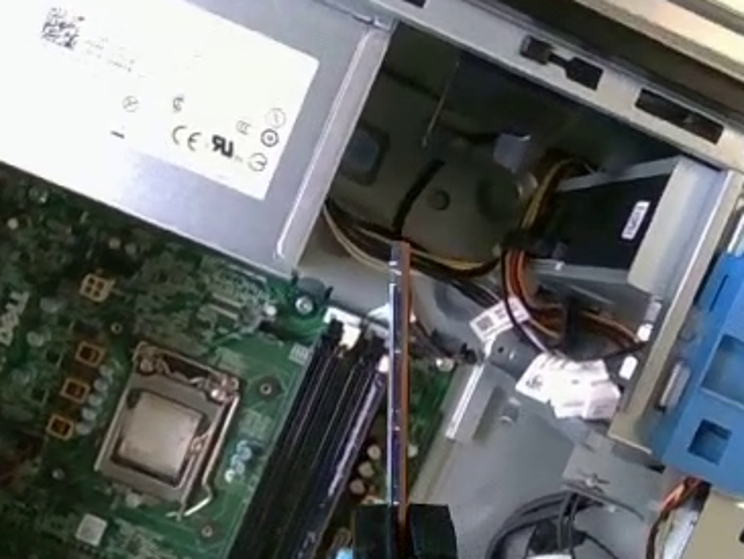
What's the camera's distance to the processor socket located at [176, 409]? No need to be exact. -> 38 centimeters
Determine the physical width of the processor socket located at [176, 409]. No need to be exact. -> 5 centimeters
